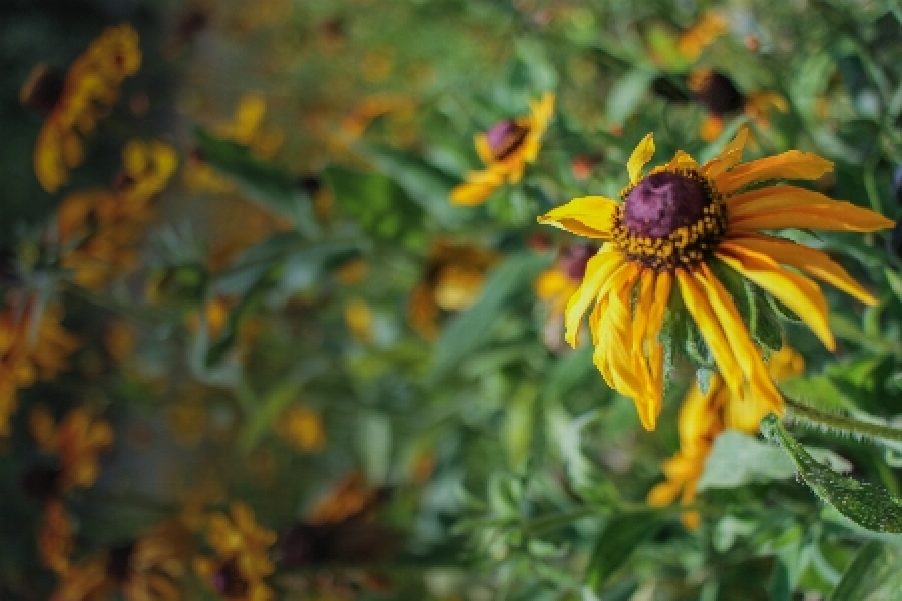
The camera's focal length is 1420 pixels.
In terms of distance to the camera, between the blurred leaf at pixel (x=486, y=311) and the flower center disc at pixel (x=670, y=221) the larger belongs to the blurred leaf.
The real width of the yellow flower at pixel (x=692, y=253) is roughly 55 millimeters.
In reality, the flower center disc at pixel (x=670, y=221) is 20 millimeters wide.
